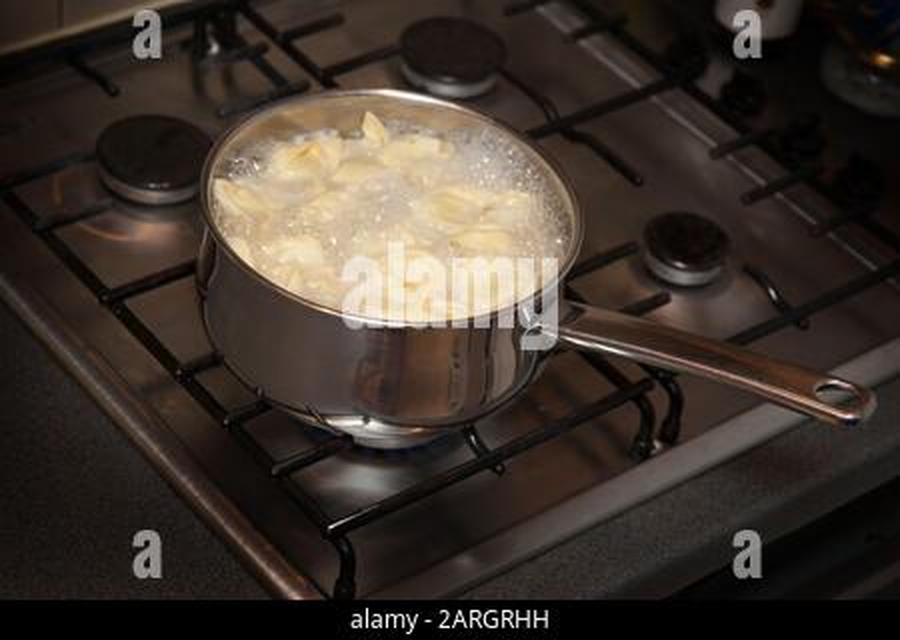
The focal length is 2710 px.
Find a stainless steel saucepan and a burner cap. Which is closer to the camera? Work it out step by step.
Stainless steel saucepan: pixel (439, 361), depth ≈ 127.9 cm
Burner cap: pixel (153, 159), depth ≈ 148.8 cm
Compare the depths: 127.9 < 148.8
Closer: stainless steel saucepan
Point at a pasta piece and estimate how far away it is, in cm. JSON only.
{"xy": [307, 159], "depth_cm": 138.7}
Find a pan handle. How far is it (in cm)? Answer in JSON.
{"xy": [713, 363], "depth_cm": 131.6}
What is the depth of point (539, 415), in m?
1.406
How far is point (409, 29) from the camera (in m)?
1.601
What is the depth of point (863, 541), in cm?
147.8
